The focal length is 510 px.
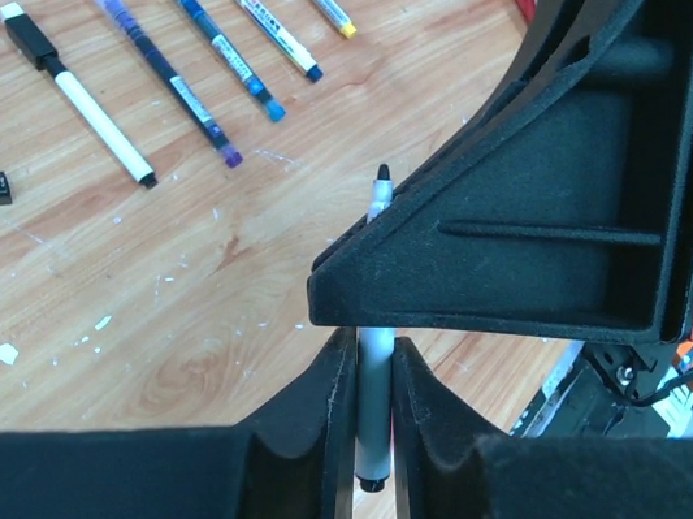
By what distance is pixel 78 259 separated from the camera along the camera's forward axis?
0.258 m

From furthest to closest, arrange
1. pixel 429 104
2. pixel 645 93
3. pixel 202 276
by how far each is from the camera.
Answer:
1. pixel 429 104
2. pixel 202 276
3. pixel 645 93

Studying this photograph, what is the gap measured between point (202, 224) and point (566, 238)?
21.8 centimetres

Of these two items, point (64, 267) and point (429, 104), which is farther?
point (429, 104)

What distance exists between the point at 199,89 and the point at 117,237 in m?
0.105

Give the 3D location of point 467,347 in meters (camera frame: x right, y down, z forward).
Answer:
(0.081, 0.059, 0.334)

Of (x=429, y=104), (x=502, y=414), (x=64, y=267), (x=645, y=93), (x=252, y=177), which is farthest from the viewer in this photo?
(x=429, y=104)

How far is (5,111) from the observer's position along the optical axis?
0.869ft

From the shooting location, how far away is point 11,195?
25.0 cm

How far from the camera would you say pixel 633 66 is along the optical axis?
0.107 meters

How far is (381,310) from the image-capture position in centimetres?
12.0

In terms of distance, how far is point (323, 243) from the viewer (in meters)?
0.314

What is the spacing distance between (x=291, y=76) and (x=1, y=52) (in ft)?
0.515

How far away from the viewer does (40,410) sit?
23.2cm

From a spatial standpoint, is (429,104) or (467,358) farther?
(429,104)

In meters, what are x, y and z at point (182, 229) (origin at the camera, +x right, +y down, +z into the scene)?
(-0.089, -0.016, 0.283)

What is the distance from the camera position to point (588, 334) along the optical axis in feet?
0.372

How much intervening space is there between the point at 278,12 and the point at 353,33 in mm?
54

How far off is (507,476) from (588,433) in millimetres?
377

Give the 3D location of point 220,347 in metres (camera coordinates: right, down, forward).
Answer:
(-0.067, 0.047, 0.272)

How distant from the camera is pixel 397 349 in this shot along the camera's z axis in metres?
0.128

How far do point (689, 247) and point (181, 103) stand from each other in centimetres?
27.1

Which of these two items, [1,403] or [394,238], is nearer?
[394,238]
